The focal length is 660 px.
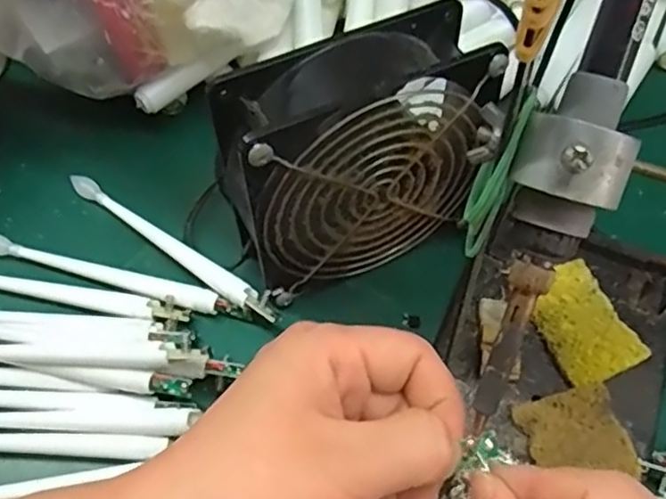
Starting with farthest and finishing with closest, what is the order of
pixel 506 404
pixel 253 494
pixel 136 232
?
pixel 136 232 → pixel 506 404 → pixel 253 494

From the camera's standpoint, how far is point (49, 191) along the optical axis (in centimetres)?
37.5

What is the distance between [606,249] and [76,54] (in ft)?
0.965

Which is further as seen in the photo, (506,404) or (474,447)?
(506,404)

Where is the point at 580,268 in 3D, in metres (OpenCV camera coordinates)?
(0.120, 0.009, 0.320)

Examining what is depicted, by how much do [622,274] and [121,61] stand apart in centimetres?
28.0

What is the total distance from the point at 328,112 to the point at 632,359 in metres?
0.176

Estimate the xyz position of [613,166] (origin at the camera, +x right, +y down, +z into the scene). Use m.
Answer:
(0.073, -0.022, 0.172)

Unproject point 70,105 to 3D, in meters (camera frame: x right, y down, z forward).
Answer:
(-0.159, -0.087, 0.398)

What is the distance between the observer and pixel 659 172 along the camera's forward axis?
265 mm

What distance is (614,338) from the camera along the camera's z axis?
0.981 feet

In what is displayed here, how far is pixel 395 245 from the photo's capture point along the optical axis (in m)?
0.333

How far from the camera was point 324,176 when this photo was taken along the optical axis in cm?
26.7

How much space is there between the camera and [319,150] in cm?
25.2

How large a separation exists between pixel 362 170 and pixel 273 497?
0.139 meters

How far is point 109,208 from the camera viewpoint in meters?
0.363

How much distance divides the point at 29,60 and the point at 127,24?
0.067 meters

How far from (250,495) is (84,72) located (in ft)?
0.871

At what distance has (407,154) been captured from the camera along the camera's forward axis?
11.01 inches

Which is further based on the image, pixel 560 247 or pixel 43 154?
pixel 43 154

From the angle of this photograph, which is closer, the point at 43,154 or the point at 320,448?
the point at 320,448

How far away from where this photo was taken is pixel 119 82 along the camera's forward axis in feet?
1.199

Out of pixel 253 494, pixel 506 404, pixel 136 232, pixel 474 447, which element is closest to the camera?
pixel 253 494
